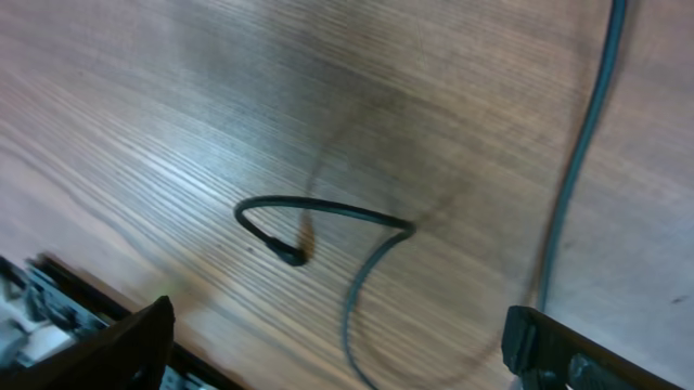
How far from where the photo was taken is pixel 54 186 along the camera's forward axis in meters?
0.379

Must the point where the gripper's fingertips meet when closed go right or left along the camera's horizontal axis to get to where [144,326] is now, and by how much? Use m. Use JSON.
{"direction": "left", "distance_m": 0.046}

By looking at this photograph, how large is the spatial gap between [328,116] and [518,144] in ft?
0.394

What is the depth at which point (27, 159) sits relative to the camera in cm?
37.9

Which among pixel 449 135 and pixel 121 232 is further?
pixel 121 232

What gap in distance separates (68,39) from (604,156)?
409 millimetres

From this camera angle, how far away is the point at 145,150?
0.310 metres

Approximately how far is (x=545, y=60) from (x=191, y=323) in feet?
1.281

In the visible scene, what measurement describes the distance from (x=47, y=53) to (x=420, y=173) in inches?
13.63

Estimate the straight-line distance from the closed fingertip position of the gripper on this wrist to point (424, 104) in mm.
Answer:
157

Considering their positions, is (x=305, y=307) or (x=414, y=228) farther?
(x=305, y=307)

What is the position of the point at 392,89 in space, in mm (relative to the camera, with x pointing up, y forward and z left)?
(65, 218, -30)

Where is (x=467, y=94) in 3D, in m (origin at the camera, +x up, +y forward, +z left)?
(0.058, 0.203, -0.072)

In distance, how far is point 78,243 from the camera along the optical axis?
399mm

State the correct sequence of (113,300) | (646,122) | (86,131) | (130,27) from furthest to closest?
(113,300)
(86,131)
(130,27)
(646,122)

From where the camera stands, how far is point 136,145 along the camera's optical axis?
1.026 ft

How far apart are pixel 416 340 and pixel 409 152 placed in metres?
0.151

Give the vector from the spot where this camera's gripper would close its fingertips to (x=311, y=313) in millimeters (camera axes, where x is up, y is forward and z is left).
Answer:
(-69, 211, 27)

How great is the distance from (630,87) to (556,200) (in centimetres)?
6.8

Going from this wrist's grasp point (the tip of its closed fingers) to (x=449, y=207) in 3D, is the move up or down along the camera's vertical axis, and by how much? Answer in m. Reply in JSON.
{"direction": "up", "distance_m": 0.026}

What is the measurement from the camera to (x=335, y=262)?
0.278 m

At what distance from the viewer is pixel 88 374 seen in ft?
0.209

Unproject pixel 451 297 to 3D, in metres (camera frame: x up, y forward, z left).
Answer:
(-0.074, 0.252, -0.078)

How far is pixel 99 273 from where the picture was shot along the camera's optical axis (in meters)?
0.406

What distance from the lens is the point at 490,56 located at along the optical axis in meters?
0.193

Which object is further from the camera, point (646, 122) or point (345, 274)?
point (345, 274)

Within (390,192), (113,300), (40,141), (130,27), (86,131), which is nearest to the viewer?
(390,192)
